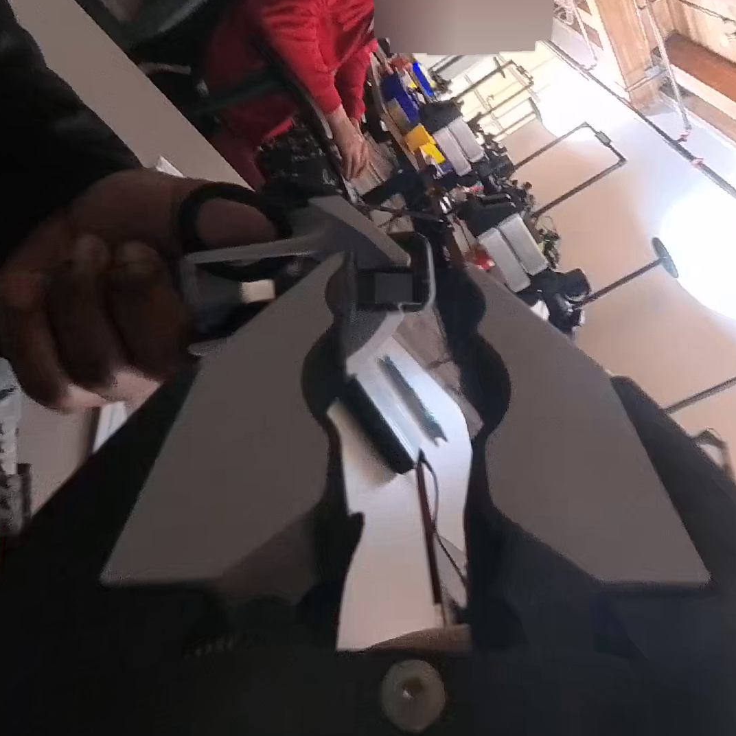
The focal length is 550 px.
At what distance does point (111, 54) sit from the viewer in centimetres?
47.0

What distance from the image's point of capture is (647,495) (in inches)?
2.90

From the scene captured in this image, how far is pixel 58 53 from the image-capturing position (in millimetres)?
406

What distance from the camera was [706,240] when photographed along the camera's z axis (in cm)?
441.1

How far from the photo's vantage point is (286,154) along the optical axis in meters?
1.21

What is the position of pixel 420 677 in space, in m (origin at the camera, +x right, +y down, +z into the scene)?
(0.006, 0.029, 0.056)

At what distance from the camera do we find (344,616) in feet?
1.29

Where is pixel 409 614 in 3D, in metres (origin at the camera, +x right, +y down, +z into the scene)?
(0.039, 0.192, 0.464)

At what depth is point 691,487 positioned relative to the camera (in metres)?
0.07

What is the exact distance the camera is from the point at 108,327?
20.5 centimetres

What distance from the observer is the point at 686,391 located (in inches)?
156.25

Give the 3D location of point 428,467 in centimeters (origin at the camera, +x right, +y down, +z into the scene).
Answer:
(7.2, 10.3, 61.6)
